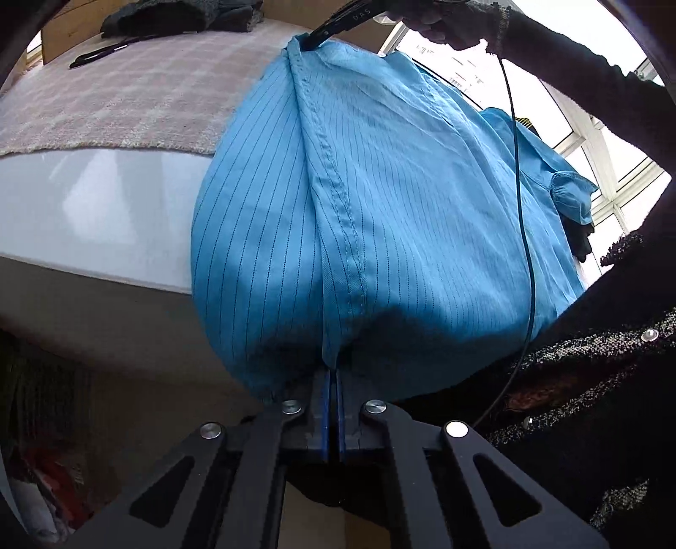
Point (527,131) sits 430 mm from the camera.
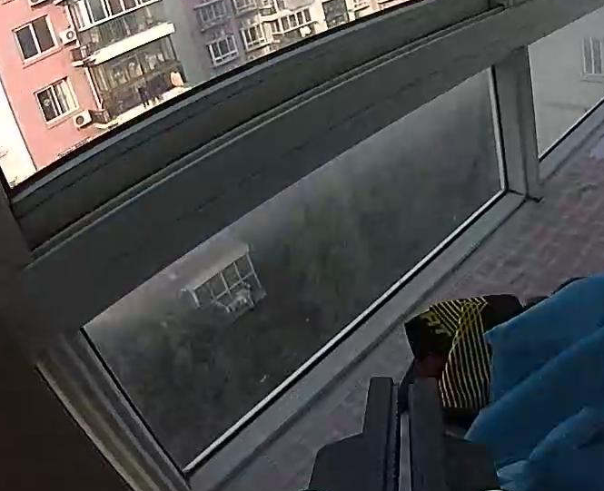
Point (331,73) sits 711 mm from the camera.
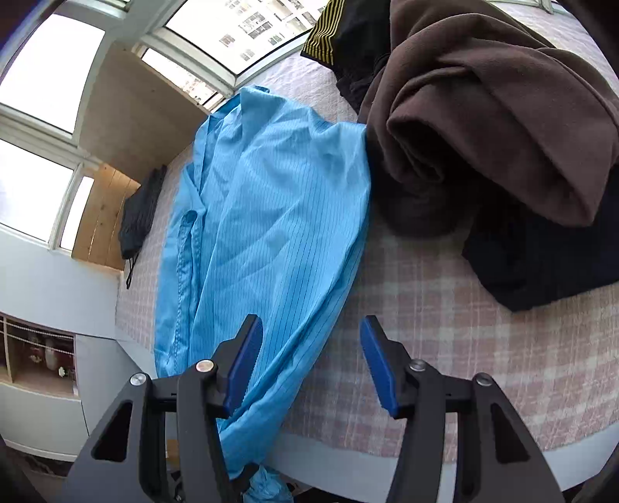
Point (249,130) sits 346 mm from the camera.
